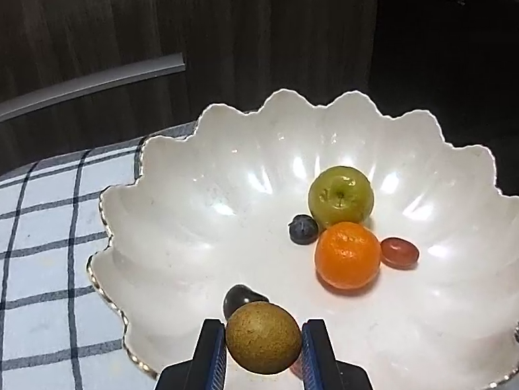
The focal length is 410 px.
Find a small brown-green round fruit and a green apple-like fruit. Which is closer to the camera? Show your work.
Small brown-green round fruit: pixel (263, 338), depth: about 11.0 cm
Green apple-like fruit: pixel (340, 196), depth: about 27.5 cm
Depths: 11.0 < 27.5
Answer: small brown-green round fruit
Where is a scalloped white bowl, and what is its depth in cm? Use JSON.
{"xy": [201, 201], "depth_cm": 31.4}
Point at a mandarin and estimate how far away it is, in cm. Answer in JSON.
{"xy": [347, 255], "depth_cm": 24.9}
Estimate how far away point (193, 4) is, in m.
0.649
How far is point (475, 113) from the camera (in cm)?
59.3
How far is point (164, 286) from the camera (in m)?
0.256
